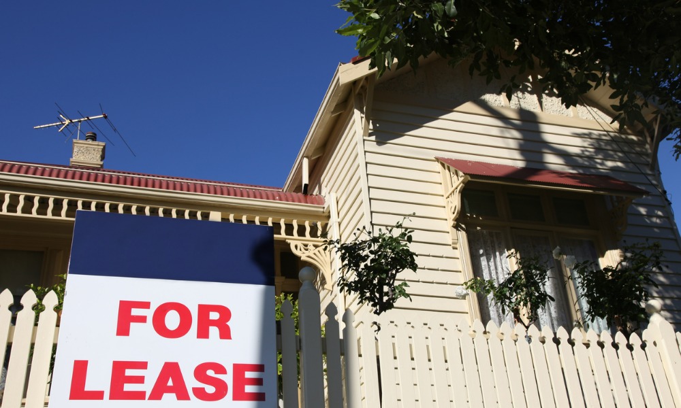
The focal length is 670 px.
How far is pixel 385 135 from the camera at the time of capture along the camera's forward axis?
10008mm

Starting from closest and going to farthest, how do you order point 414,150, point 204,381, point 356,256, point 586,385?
point 204,381 → point 586,385 → point 356,256 → point 414,150

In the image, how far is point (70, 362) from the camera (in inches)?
146

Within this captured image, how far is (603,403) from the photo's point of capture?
4812 mm

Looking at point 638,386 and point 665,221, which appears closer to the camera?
point 638,386

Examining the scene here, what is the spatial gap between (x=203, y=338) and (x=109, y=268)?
0.69 metres

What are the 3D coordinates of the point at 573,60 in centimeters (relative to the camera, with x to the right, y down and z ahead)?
(236, -146, 679)

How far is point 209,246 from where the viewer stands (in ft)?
13.9

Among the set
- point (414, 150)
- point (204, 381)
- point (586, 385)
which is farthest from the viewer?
point (414, 150)

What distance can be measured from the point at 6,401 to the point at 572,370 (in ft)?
12.0

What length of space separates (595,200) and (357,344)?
7345mm

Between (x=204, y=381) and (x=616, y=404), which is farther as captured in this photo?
(x=616, y=404)

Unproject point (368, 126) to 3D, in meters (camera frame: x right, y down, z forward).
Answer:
(0.41, -1.13, 9.85)

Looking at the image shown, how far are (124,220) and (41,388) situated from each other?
105 cm

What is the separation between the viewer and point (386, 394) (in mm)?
4309

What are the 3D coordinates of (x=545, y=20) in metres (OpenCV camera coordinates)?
(1.96, -1.76, 6.41)

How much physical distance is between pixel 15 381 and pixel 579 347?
148 inches

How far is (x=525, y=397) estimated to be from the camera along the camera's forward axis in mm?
4637

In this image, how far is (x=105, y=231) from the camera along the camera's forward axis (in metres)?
4.02

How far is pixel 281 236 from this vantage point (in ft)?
34.6

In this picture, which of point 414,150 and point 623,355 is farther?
point 414,150

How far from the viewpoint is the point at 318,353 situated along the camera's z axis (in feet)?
13.9

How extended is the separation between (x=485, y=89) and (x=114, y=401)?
8.85m
